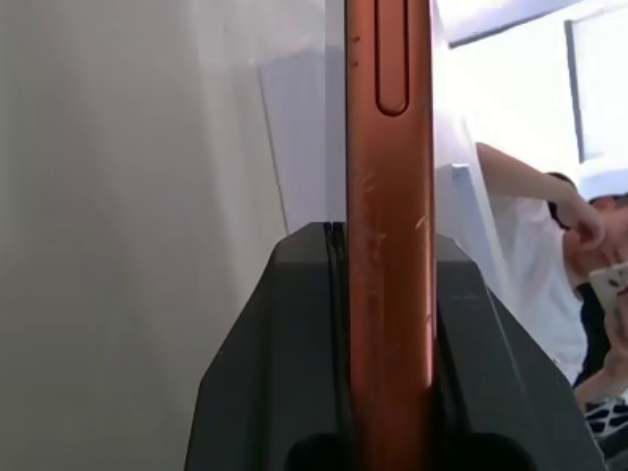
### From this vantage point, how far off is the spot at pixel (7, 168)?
4.1 in.

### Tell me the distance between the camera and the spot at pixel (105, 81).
5.4 in.

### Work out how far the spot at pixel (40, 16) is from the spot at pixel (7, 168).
1.4 in.

